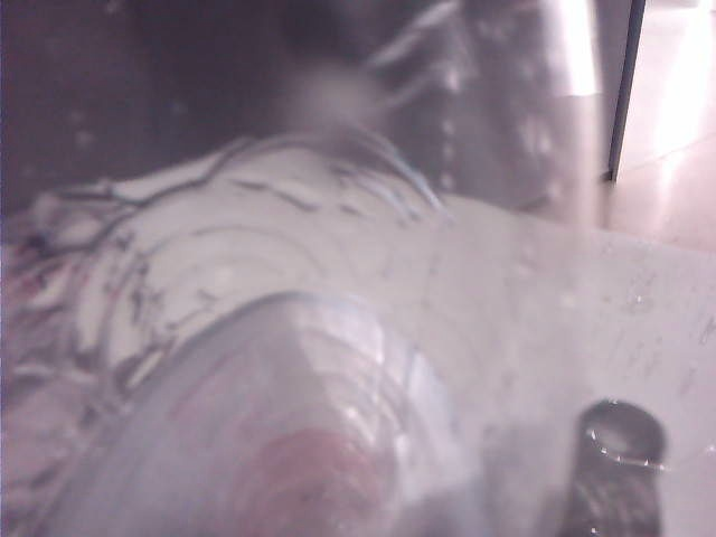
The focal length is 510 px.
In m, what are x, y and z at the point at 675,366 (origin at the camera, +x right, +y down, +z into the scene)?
(0.153, 0.049, 0.252)

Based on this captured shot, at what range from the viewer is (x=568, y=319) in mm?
291

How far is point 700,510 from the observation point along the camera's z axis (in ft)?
0.617

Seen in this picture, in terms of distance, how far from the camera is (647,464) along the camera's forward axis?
0.206m

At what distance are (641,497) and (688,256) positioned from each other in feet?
0.641

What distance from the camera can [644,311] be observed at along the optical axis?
28.9cm

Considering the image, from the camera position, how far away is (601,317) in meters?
0.290

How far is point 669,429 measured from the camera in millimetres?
221

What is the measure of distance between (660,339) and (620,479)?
9.8 centimetres

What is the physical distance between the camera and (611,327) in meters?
0.281

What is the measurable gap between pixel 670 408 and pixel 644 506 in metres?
0.056

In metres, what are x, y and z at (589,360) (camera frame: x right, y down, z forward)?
(0.115, 0.048, 0.261)

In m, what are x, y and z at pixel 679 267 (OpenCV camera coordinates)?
(0.199, 0.001, 0.322)

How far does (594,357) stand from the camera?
263mm

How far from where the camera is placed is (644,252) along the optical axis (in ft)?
1.121
